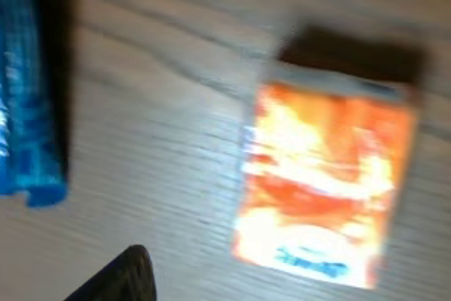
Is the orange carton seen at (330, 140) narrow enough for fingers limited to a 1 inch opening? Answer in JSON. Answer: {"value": false}
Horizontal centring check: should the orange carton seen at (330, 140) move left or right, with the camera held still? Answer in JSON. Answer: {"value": "left"}
